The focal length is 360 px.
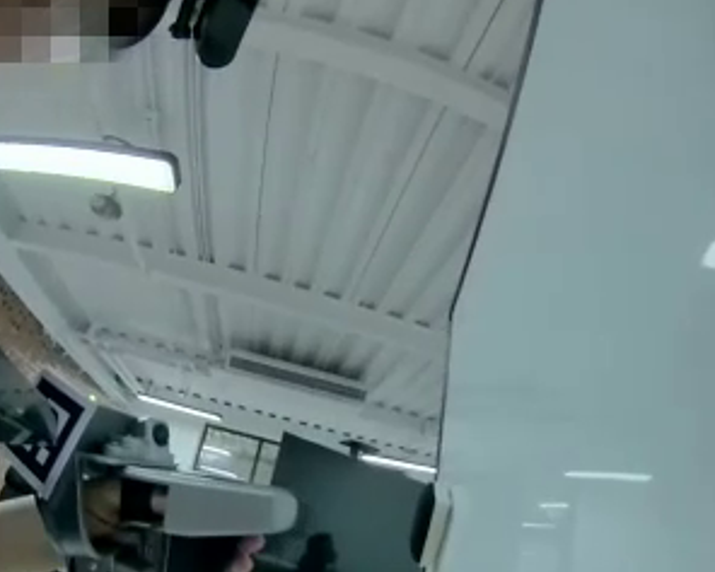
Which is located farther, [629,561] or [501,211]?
[501,211]

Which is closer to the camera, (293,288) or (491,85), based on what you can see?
(491,85)

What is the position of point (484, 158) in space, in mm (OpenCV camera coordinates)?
(605, -642, 1796)

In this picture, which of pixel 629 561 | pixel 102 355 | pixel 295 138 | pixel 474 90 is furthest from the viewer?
pixel 102 355

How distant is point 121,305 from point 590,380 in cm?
393.7

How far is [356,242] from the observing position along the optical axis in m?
2.374

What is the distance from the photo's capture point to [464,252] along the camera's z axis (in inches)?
88.82

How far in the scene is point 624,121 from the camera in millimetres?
168

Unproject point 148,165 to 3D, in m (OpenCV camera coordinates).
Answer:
(-0.899, -0.578, 1.538)

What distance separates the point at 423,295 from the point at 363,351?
3.288ft

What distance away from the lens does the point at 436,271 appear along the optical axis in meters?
2.432

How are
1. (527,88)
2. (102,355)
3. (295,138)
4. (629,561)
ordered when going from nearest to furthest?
(629,561) → (527,88) → (295,138) → (102,355)

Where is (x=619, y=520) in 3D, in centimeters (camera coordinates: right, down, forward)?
(10.4, 8.1, 10.2)

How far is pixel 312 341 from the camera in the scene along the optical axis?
336.3cm

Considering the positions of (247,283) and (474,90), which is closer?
(474,90)

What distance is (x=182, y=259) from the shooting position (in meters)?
2.644

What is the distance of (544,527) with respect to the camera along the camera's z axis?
156 mm

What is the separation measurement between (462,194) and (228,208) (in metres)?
1.386

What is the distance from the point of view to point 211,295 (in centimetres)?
302.4

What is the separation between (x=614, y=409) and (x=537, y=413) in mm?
90

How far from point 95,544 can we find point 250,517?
0.102 metres

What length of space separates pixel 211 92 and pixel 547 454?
6.767 feet

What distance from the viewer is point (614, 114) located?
0.179m
